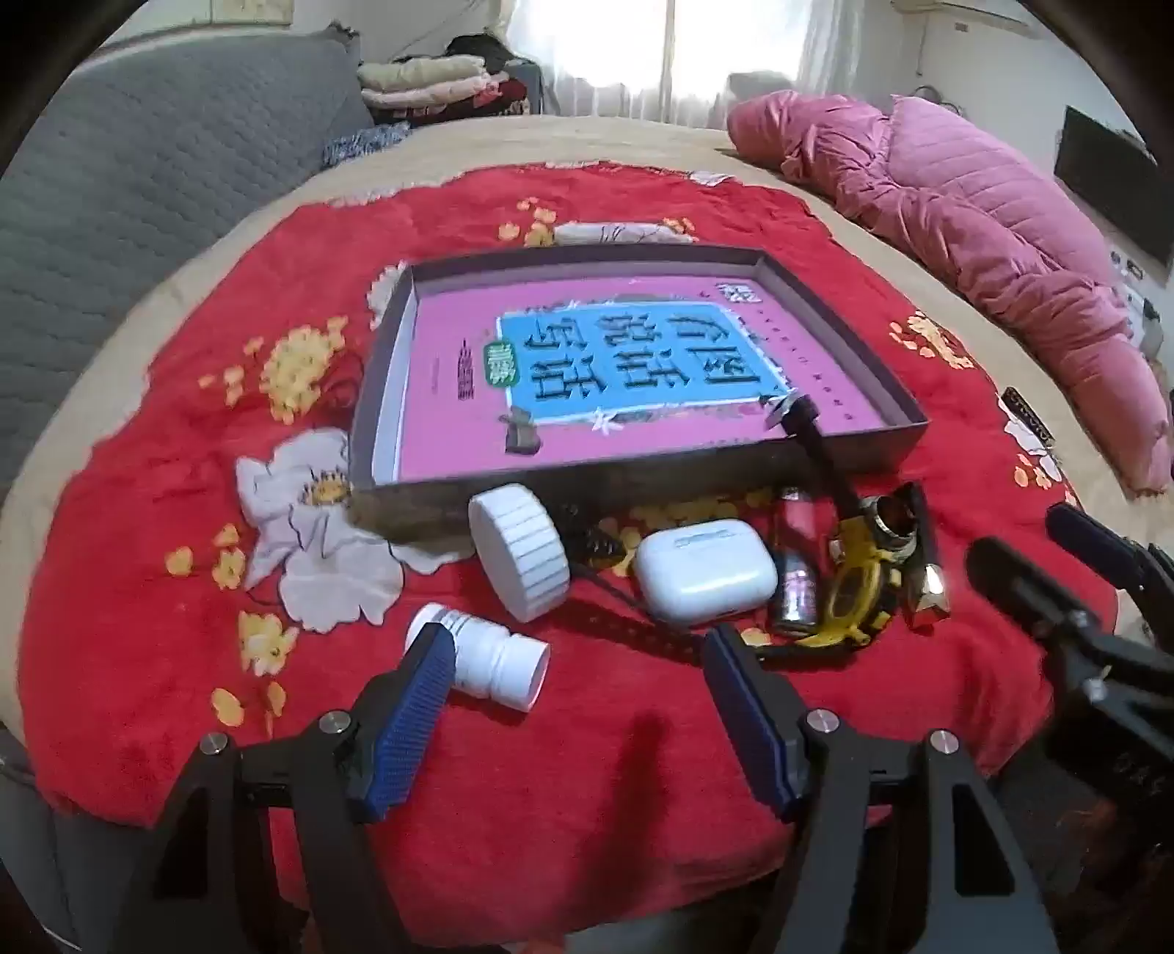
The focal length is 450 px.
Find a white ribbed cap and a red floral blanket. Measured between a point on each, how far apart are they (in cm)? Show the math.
White ribbed cap: pixel (515, 538), depth ~ 14.7 cm
Red floral blanket: pixel (609, 803), depth ~ 12.9 cm
Gap in the image plane ~ 9.5 cm
Depth gap = 14.7 - 12.9 = 1.8 cm
Straight-line distance = sqrt(gap in the image plane**2 + depth gap**2) = sqrt(9.5**2 + 1.8**2) = 9.7 cm
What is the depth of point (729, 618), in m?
0.177
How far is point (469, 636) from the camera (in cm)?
14.2
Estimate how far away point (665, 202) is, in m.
0.480
